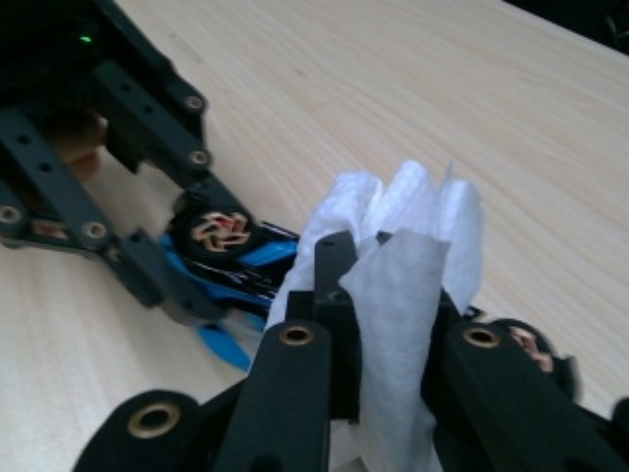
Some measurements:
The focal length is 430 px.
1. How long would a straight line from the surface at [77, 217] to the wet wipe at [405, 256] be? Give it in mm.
106
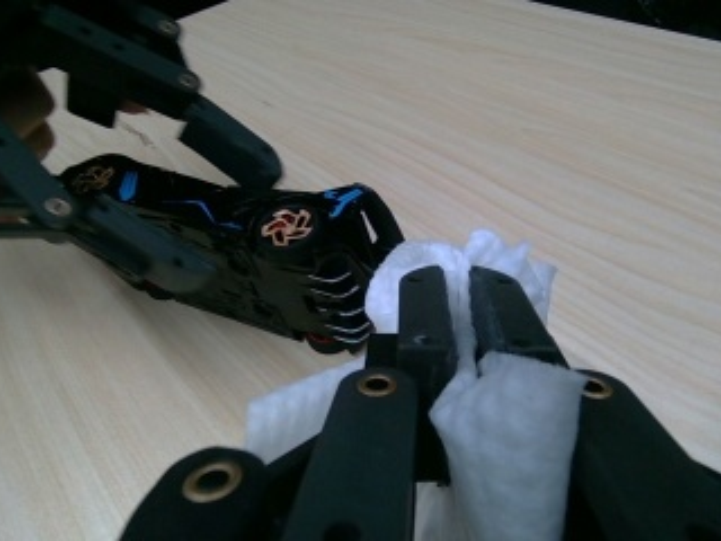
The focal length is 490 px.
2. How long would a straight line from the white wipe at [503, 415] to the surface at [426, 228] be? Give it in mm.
187
